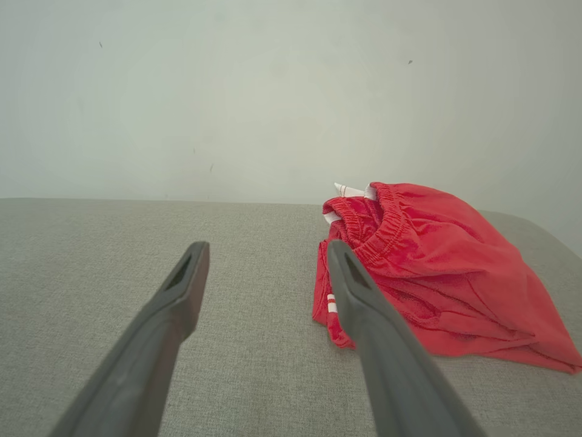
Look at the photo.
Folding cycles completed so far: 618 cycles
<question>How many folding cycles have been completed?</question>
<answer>618 cycles</answer>
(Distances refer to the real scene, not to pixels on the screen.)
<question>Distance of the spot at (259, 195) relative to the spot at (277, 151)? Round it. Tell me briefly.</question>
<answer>approx 10 cm</answer>
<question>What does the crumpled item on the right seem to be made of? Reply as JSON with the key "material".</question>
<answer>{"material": "fabric"}</answer>
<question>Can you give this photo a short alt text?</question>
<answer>Gripper facing crumpled red clothing on grey surface</answer>
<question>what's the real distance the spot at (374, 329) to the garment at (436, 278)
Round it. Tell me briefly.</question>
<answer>Roughly 19 cm in a straight line.</answer>
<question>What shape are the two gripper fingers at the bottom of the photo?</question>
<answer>They are long and narrow, with blunt, rounded tips.</answer>
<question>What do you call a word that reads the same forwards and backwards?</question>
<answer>A palindrome</answer>
